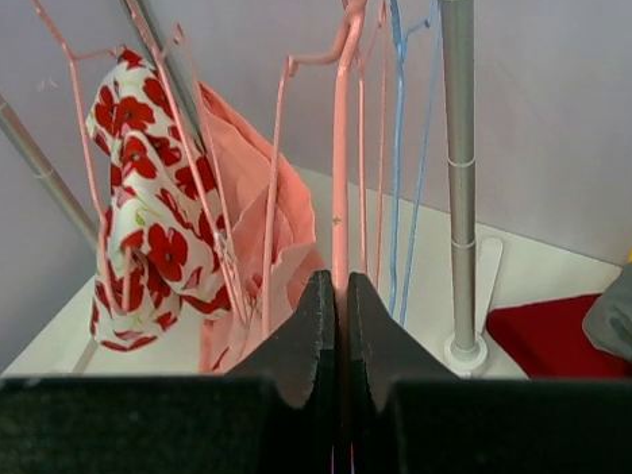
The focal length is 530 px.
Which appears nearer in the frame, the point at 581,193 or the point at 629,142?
the point at 629,142

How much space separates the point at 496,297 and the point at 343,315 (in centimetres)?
66.2

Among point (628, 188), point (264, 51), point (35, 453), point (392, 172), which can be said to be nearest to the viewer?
point (35, 453)

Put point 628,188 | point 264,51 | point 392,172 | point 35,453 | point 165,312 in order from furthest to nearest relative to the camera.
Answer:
point 392,172 → point 264,51 → point 628,188 → point 165,312 → point 35,453

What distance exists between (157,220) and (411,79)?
359 millimetres

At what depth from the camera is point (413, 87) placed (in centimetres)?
67.0

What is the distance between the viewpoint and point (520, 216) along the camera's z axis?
751 mm

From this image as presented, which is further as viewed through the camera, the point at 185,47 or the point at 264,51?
the point at 185,47

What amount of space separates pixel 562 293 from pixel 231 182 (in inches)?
18.43

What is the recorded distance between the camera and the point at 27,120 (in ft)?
2.42

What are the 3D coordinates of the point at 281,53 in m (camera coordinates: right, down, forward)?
(-0.049, -0.263, 0.750)

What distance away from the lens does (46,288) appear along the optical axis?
867 millimetres

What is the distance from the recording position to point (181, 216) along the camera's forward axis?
0.55m

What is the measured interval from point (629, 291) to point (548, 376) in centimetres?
13.0

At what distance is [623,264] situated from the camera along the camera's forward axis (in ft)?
2.34

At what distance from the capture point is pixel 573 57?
52.6 cm

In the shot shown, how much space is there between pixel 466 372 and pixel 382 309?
581mm

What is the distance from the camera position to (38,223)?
814mm

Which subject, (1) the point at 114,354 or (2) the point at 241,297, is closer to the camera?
(2) the point at 241,297

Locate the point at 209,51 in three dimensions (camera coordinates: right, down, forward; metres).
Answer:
(-0.166, -0.292, 0.832)

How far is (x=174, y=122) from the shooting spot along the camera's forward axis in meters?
0.59

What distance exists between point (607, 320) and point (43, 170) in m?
0.67

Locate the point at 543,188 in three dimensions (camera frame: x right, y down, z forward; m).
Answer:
(0.305, -0.065, 0.687)
